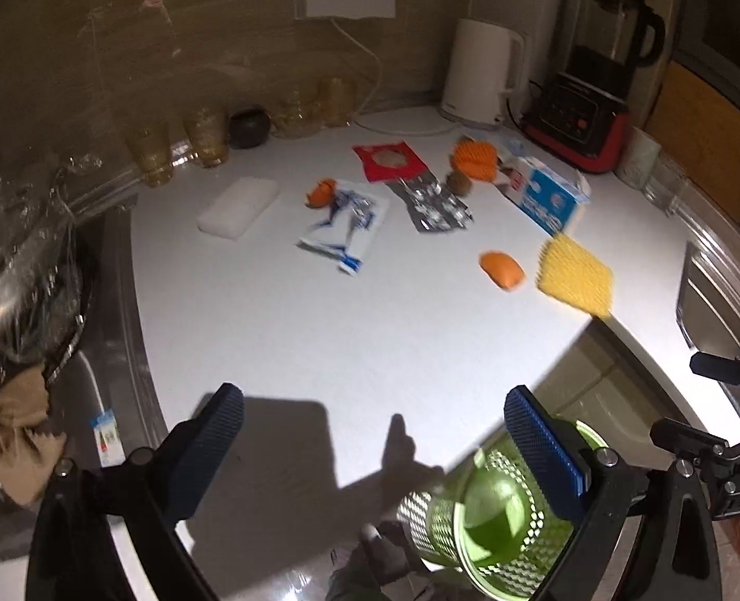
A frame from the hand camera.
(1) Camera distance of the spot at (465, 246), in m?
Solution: About 0.343 m.
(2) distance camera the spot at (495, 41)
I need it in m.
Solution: Around 0.448 m.
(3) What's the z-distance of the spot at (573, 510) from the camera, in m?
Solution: About 0.056 m.
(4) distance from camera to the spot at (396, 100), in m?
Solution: Estimated at 0.646 m.
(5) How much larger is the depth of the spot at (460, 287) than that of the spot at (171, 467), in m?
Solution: Something like 0.241 m.
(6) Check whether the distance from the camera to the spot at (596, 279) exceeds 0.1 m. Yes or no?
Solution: yes
